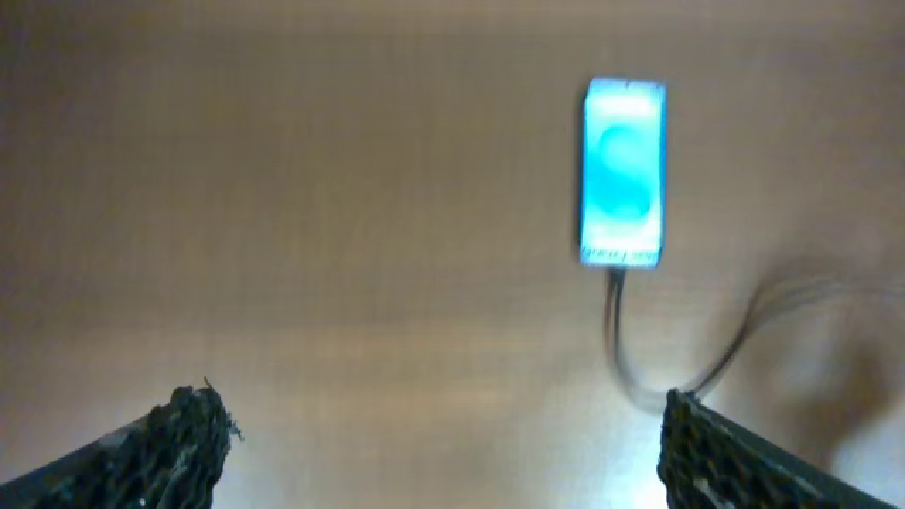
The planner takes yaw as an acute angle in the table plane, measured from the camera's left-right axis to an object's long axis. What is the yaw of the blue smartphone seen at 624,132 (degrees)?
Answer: 87
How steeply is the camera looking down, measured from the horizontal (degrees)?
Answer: 84
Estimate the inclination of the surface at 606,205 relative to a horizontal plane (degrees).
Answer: 3
